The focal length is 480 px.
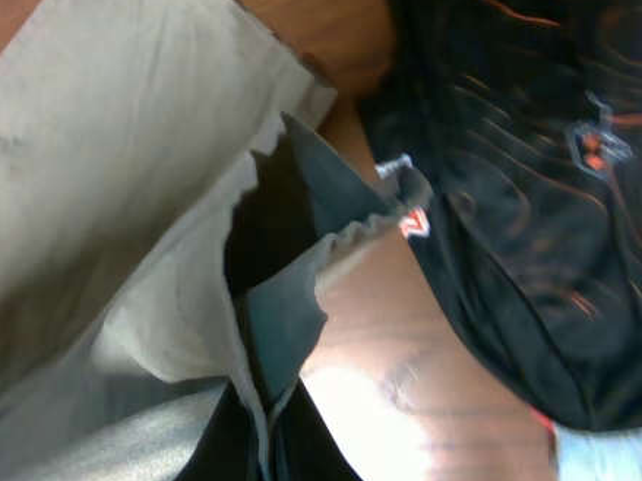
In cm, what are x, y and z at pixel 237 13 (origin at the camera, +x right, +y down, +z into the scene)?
(-6.1, -16.5, 33.7)

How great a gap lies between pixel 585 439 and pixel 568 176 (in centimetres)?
15.5

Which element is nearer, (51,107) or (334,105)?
(334,105)

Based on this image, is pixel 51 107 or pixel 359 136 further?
pixel 51 107

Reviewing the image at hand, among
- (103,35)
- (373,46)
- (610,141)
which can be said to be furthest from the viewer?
(103,35)

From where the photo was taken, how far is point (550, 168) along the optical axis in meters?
0.29

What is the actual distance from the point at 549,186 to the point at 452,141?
60mm

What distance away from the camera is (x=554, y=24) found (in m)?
0.29

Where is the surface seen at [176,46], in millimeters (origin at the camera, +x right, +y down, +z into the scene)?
(-110, -147, 345)

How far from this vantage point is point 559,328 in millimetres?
297

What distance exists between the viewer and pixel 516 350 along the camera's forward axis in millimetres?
304

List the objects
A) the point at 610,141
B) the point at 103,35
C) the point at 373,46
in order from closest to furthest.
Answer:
1. the point at 610,141
2. the point at 373,46
3. the point at 103,35

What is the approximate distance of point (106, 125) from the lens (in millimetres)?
358

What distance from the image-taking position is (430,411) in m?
0.34

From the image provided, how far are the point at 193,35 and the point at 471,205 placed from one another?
0.759ft

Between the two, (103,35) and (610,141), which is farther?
(103,35)

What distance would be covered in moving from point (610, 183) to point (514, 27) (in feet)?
0.35

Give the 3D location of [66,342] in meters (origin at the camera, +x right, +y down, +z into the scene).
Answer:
(-0.211, 0.085, 0.372)

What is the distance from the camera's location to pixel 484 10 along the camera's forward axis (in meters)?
0.30

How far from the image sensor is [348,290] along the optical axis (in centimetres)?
33.8

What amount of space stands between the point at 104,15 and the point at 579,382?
1.366 ft

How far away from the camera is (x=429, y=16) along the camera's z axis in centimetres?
30.6

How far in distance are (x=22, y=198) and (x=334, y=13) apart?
0.960 ft
